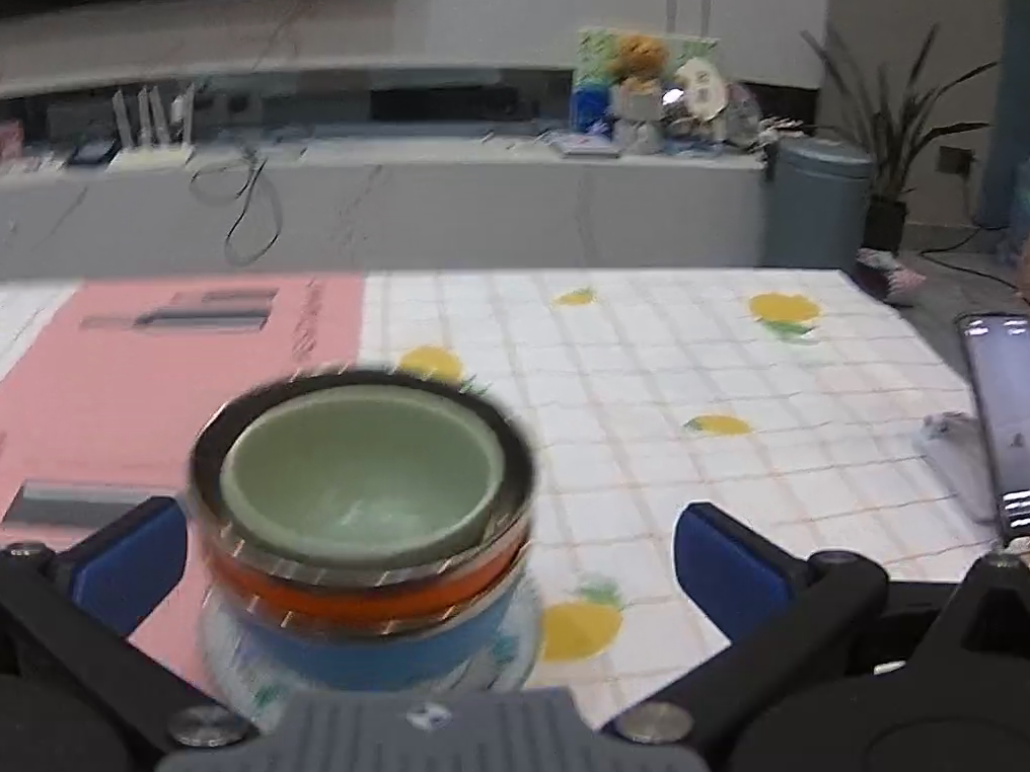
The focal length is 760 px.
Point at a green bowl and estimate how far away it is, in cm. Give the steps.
Pixel: (357, 473)
Endpoints: (220, 476), (502, 476)
Size in the image = 502 - 220 = 282 px
Actual size ≈ 10.1 cm
Distance from the camera = focal length · actual size / size in the image = 760 · 10.1 / 282 = 27.2 cm
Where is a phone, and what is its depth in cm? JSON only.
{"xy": [1022, 432], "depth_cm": 37.3}
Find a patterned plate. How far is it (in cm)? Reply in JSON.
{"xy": [250, 679], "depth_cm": 28.7}
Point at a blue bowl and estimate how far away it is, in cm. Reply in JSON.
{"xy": [425, 655], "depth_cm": 24.4}
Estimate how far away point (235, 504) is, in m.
0.25
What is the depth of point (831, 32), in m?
1.82
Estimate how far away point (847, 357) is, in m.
0.60
